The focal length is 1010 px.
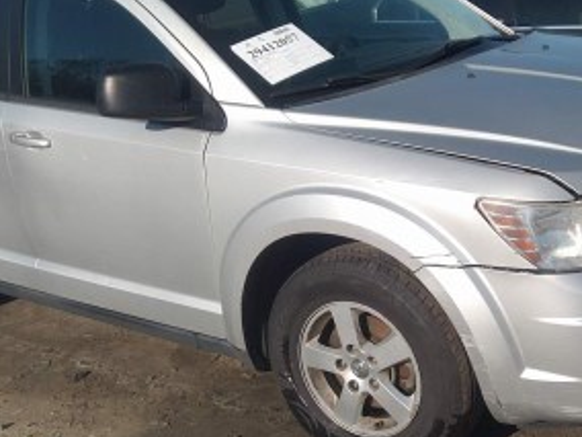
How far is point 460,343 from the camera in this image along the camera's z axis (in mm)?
2988

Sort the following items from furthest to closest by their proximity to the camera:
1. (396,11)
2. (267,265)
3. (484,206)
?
1. (396,11)
2. (267,265)
3. (484,206)

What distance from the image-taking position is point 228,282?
11.4 ft

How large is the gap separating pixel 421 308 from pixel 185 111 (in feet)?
3.54

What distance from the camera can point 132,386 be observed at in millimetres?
4310

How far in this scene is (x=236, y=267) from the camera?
3.44m

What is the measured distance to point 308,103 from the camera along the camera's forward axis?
340 cm

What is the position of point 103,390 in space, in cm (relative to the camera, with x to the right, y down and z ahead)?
(-79, 73, 430)

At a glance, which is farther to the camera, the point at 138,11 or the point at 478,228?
the point at 138,11

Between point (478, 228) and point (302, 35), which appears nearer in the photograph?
point (478, 228)

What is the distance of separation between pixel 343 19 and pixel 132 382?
5.78ft

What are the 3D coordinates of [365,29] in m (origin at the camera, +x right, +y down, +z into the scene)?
(0.29, -0.73, 3.95)

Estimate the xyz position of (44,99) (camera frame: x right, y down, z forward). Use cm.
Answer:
(-97, -46, 403)

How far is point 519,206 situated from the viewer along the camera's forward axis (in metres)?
2.83

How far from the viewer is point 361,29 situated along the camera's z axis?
3.93 meters

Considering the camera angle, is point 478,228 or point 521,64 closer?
point 478,228

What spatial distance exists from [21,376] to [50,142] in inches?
47.4

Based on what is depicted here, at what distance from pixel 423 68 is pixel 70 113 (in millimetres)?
1341

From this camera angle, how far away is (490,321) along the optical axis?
9.46 feet

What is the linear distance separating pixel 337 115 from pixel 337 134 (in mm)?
109

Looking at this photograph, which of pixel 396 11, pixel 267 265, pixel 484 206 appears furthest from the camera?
pixel 396 11

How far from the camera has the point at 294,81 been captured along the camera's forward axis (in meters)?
3.52

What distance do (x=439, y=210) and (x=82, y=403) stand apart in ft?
6.53
